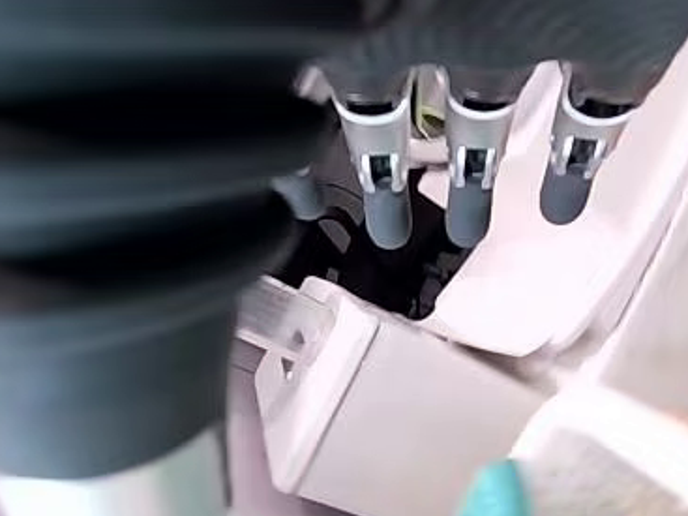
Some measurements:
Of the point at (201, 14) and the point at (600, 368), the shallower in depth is the point at (201, 14).
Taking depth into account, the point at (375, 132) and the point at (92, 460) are 0.10 meters apart.
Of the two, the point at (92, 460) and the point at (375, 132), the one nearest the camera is the point at (92, 460).
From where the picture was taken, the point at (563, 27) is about 0.08 meters away.
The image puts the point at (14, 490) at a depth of 0.06 meters.
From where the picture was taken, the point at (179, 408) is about 0.07 meters away.
